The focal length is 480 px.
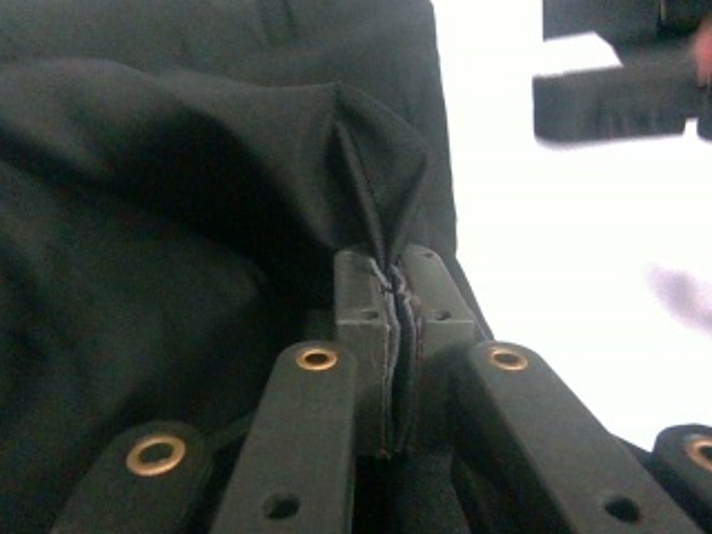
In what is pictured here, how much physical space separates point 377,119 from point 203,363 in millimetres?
96

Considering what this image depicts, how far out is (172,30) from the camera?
0.190 m

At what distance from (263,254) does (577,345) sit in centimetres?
13.2

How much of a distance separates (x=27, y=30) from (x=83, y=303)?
105 mm

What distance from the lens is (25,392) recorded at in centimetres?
11.4

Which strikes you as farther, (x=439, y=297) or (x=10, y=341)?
(x=10, y=341)

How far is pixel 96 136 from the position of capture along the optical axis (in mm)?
148

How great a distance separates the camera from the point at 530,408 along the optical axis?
6.3 cm

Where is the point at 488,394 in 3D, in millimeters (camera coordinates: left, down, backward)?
(-18, 18, -67)

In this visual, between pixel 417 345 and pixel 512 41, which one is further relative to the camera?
pixel 512 41

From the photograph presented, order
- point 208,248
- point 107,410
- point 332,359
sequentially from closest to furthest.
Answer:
point 332,359 → point 107,410 → point 208,248

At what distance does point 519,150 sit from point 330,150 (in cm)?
12.8

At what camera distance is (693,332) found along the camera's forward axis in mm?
226

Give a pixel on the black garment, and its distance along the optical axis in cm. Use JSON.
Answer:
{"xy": [143, 167], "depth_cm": 14.9}

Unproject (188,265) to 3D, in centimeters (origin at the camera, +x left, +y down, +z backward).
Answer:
(5.4, 0.0, -15.4)

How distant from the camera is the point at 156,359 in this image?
13.2 cm

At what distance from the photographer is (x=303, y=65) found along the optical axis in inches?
8.12

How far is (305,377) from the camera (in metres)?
0.069
